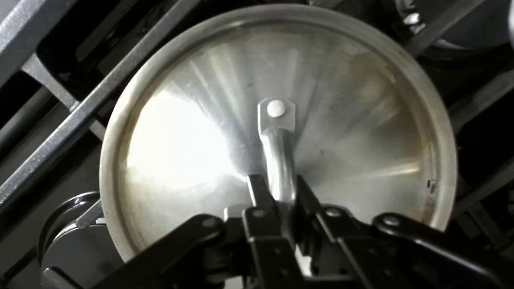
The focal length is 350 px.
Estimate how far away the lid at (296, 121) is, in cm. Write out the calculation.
Physical size ~ 17.2 cm
Opposite edges: (104, 141), (443, 107)
Size in the image = sqrt((443 - 104)**2 + (141 - 107)**2) = 341 px
Depth = focal length * physical size / size in the image = 350 * 17.2 / 341 = 17.7 cm
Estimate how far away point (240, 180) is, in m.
0.177
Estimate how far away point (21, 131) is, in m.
0.248
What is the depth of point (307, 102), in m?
0.174
